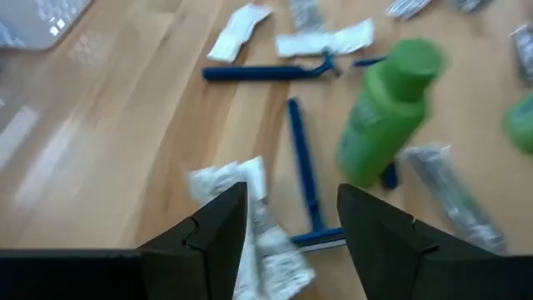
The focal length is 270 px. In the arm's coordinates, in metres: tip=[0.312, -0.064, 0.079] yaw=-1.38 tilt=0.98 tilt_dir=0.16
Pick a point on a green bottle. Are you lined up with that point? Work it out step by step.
Green bottle: pixel (387, 113)
Going straight down, the gripper lands at: (281, 244)
Gap right in the picture ≈ 0.044 m
Gap up in the picture ≈ 0.037 m
Picture right, in the arm's axes = (cos(yaw), sin(yaw)) = (cos(-1.38), sin(-1.38)) = (0.190, -0.982)
Picture up, in the arm's axes = (-sin(yaw), cos(yaw)) = (0.982, 0.190)
Move = gap right · picture right + gap up · picture up = 0.044 · (0.190, -0.982) + 0.037 · (0.982, 0.190) = (0.045, -0.036) m
New position = tip + move = (0.312, -0.064) + (0.045, -0.036) = (0.357, -0.100) m
Distance to move = √(0.045² + (-0.036)²) = 0.058 m
Lined up (within 0.02 m)? 0.058 ≥ 0.02, so no
